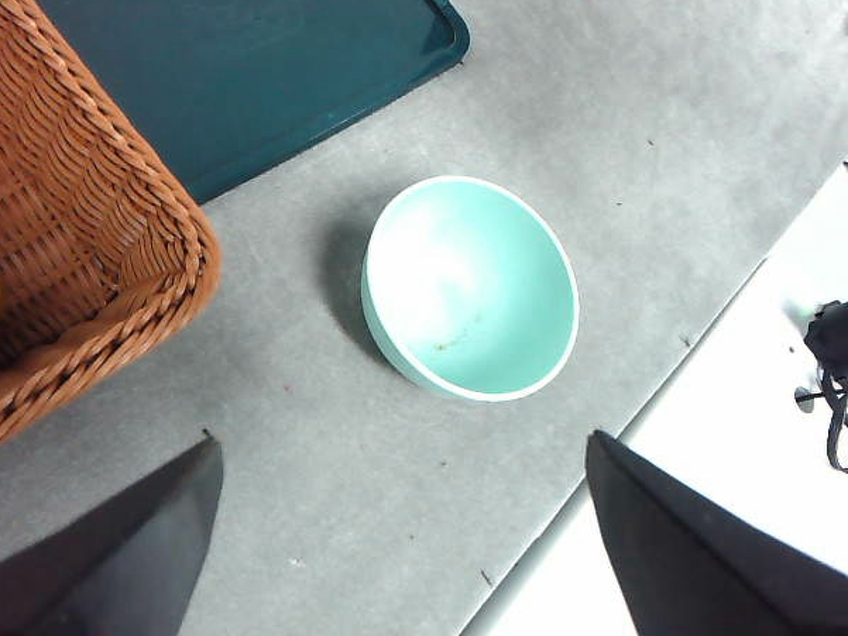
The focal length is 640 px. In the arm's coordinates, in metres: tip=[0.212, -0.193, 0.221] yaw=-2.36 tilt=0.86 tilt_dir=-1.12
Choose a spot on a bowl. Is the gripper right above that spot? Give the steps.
Bowl: pixel (470, 288)
Where the gripper would land: (259, 541)
Gap right in the picture ≈ 0.113 m
Gap up in the picture ≈ 0.145 m
Picture right, in the arm's axes = (cos(yaw), sin(yaw)) = (cos(-2.36), sin(-2.36)) = (-0.710, -0.704)
Picture up, in the arm's axes = (-sin(yaw), cos(yaw)) = (0.704, -0.710)
Move = gap right × picture right + gap up × picture up = 0.113 × (-0.710, -0.704) + 0.145 × (0.704, -0.710) = (0.022, -0.183) m
Target = tip + move = (0.212, -0.193) + (0.022, -0.183) = (0.234, -0.376) m
Length of the move = √(0.022² + (-0.183)²) = 0.184 m
Lined up (within 0.02 m)? 0.184 ≥ 0.02, so no
